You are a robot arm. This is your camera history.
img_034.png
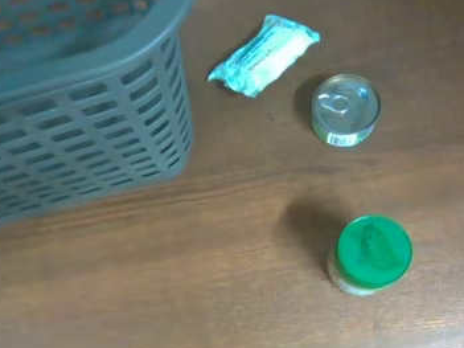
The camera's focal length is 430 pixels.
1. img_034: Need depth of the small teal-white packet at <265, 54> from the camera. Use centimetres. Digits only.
50.6
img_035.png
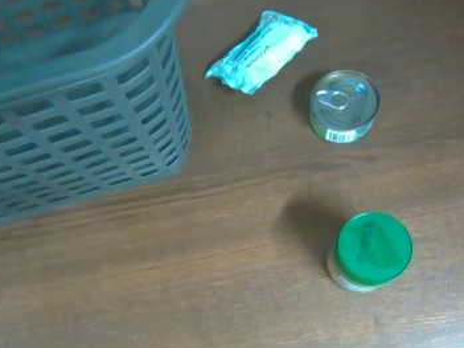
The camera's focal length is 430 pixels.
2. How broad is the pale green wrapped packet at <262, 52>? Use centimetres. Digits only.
5.5
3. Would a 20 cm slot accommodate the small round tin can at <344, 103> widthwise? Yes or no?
yes
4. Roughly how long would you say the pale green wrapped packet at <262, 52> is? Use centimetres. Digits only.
11.5
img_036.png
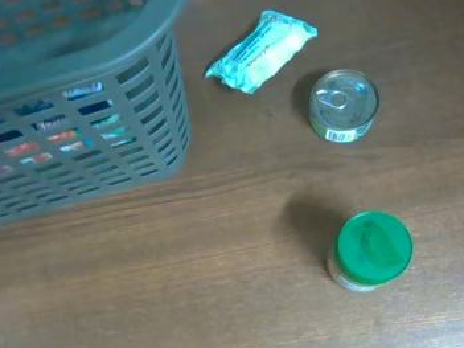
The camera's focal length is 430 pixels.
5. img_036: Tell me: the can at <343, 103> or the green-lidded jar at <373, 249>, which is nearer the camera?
green-lidded jar
